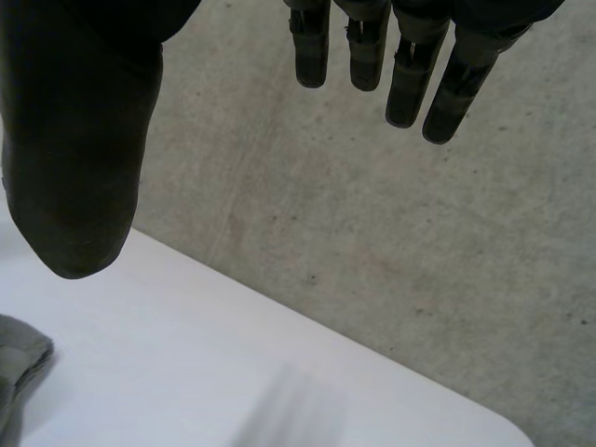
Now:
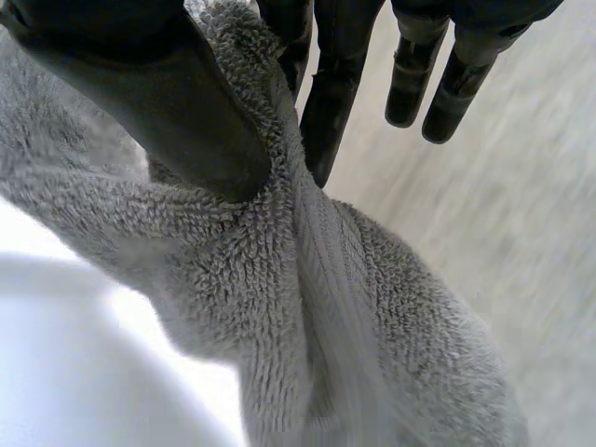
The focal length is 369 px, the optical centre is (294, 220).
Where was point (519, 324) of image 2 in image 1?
[391, 182]
